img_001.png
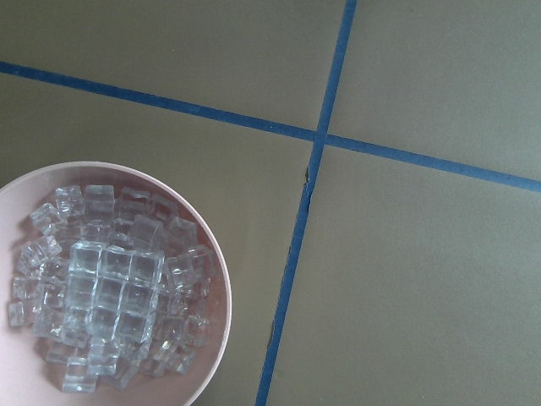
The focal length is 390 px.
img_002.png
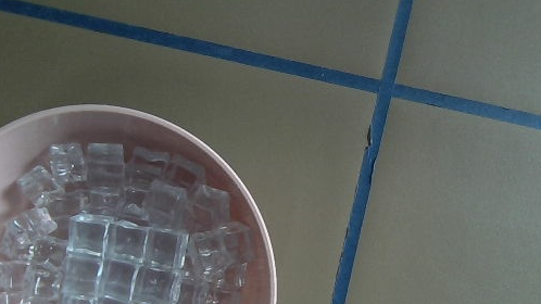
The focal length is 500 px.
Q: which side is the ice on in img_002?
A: Left.
